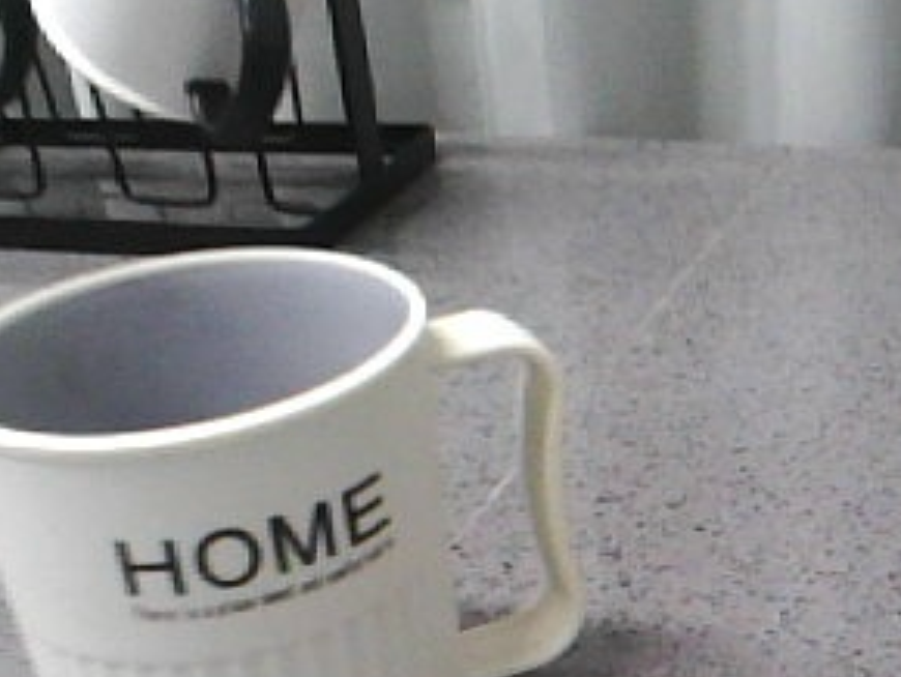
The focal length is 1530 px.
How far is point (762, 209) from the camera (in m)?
0.58
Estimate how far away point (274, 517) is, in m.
0.23
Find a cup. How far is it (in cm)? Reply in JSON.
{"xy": [191, 439], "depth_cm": 22.2}
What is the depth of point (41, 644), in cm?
25.7
